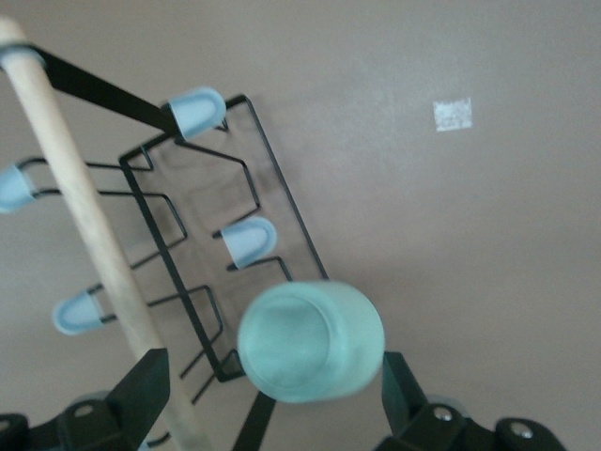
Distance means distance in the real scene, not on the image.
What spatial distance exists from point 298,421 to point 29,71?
1.079 ft

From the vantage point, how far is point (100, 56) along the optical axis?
1.101 ft

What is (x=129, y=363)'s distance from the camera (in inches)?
14.00

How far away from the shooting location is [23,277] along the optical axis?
0.364m

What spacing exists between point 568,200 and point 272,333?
0.861 feet

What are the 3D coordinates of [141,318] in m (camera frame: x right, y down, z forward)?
(-0.070, 0.039, 0.156)

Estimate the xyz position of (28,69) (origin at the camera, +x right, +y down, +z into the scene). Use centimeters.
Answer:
(-11.6, -6.7, 15.2)

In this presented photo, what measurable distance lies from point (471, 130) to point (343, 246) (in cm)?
14.4

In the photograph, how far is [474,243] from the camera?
0.305 m

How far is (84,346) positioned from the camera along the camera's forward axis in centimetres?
36.1

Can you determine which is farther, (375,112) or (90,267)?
(90,267)

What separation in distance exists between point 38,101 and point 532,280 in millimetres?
352

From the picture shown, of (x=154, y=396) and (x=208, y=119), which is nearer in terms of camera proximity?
(x=154, y=396)

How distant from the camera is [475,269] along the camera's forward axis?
0.307 meters

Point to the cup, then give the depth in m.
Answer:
[310, 343], 0.198 m

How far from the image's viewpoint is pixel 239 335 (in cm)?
21.7

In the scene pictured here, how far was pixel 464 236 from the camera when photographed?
306 mm
